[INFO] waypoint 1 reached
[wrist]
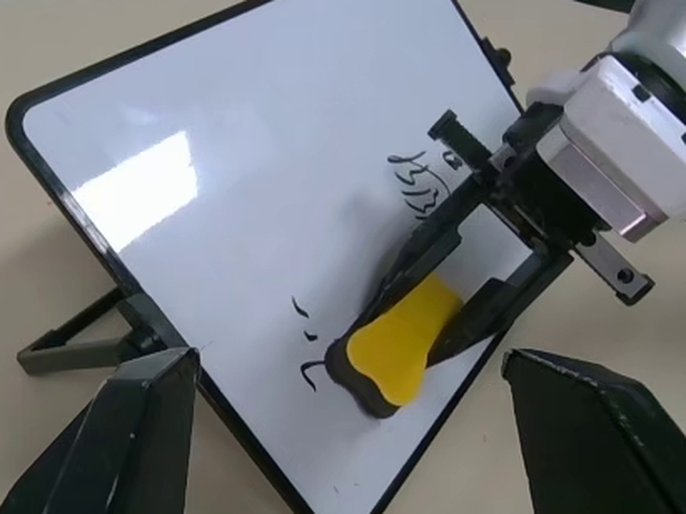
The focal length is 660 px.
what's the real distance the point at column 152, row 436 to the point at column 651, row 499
About 54 mm
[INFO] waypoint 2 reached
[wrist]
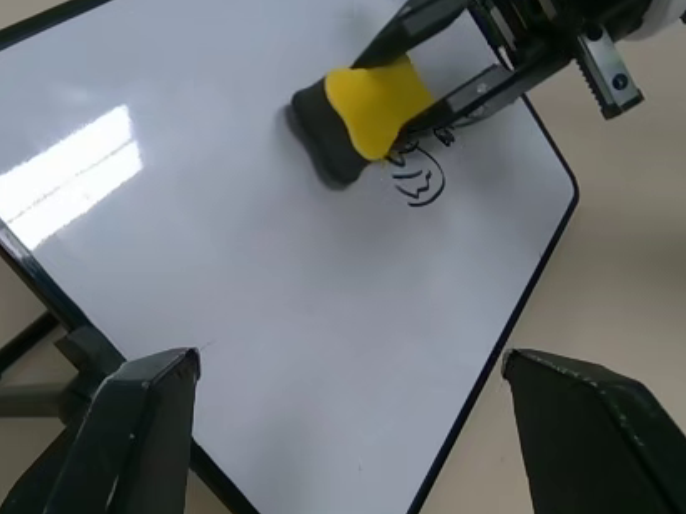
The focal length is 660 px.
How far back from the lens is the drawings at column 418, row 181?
About 278 mm
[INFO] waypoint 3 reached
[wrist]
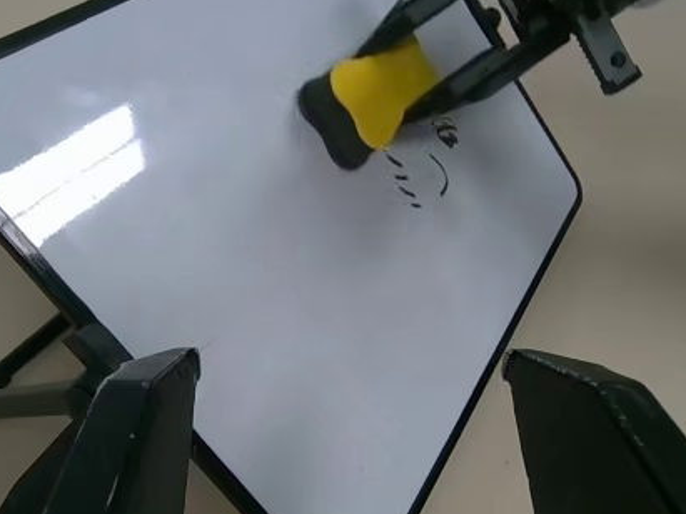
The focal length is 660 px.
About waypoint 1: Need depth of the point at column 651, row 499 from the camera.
About 67 mm
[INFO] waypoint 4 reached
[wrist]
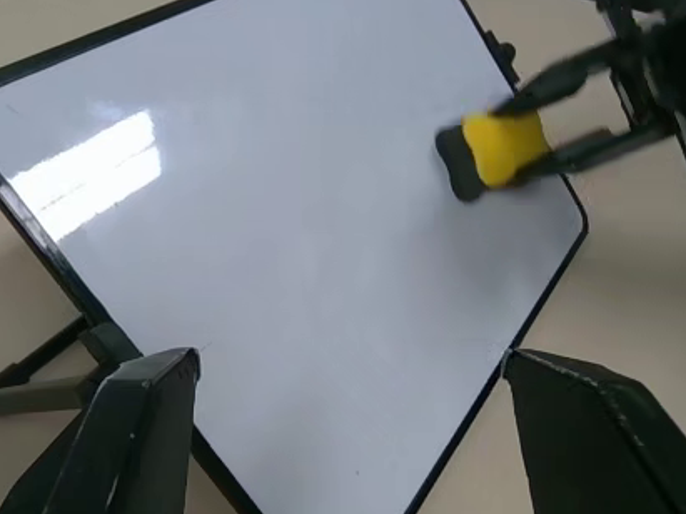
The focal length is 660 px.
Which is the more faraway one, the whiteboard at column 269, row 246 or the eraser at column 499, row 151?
The eraser
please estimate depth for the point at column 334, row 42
About 281 mm
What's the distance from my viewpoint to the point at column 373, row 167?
About 275 mm
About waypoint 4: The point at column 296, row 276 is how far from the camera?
About 232 mm
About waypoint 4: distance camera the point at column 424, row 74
About 317 mm
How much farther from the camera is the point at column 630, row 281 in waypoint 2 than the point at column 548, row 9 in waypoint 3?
69 mm
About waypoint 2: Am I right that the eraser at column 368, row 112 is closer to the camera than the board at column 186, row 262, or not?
No
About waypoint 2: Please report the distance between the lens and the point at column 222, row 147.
About 215 mm
